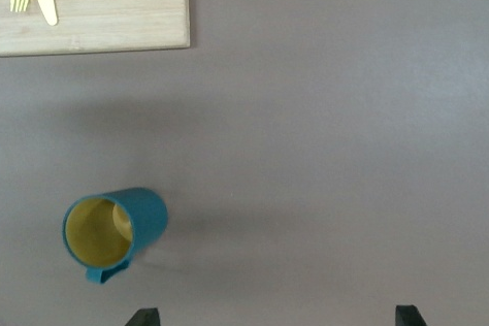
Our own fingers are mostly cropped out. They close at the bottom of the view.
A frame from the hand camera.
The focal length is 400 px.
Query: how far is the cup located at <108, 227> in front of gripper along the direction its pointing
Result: 334 millimetres
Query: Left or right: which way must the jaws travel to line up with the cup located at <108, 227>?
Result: Left
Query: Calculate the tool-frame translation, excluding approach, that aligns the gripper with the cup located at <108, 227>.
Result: 233 millimetres left, 54 millimetres down
